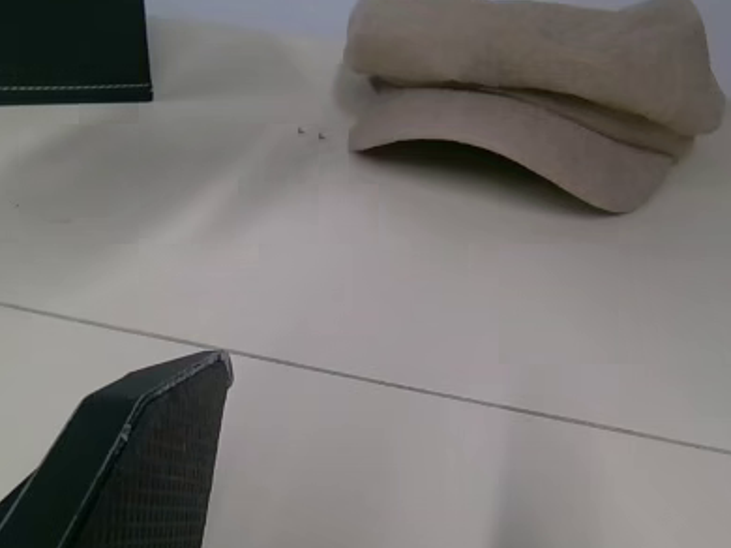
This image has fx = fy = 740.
The photo places the spot at [222, 273] at a depth of 27.8 cm.
Comparing the spot at [373, 447] and the spot at [201, 517], the smaller distance from the camera belongs to the spot at [201, 517].
Looking through the camera, the spot at [593, 111] is about 37.2 cm away.
